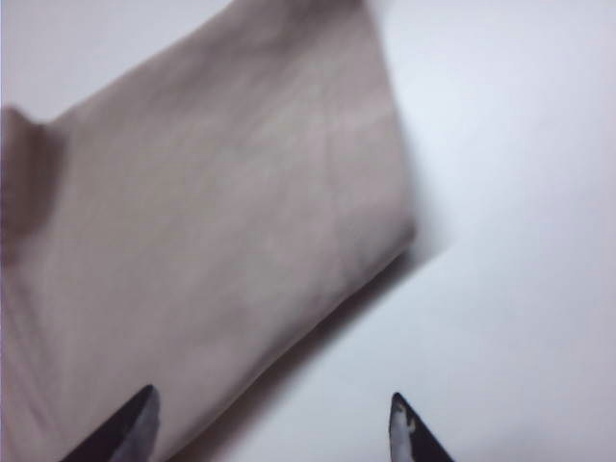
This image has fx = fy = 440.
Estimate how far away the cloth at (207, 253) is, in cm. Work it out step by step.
Physical size ≈ 17.2 cm
Edges: (207, 22), (207, 424)
Size in pixels = 424 − 22 = 402 px
Distance = focal length × physical size ÷ size in pixels = 440 × 17.2 ÷ 402 = 18.8 cm
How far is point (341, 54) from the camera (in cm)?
17.4
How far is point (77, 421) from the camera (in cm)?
20.3
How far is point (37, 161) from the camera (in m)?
0.23
